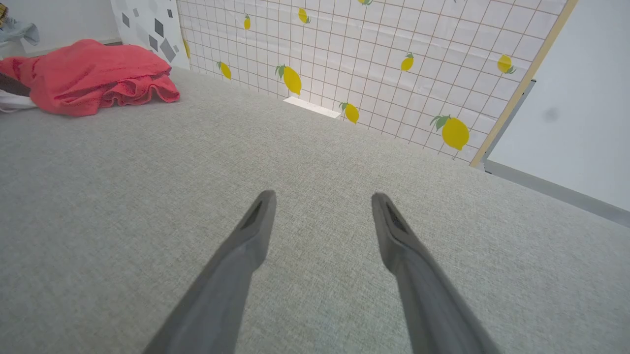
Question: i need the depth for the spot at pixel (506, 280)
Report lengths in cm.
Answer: Approx. 16.1 cm.

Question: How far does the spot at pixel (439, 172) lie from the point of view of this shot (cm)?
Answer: Approx. 26.0 cm.

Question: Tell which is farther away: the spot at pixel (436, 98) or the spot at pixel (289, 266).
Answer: The spot at pixel (436, 98).

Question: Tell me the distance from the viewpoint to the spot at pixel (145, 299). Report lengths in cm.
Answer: Approx. 12.9 cm.

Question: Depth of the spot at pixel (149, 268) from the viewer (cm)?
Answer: Approx. 14.1 cm.

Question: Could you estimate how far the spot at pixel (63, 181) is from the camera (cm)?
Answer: Approx. 18.5 cm.

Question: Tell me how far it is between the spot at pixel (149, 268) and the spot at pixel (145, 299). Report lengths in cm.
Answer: Approx. 1.8 cm.

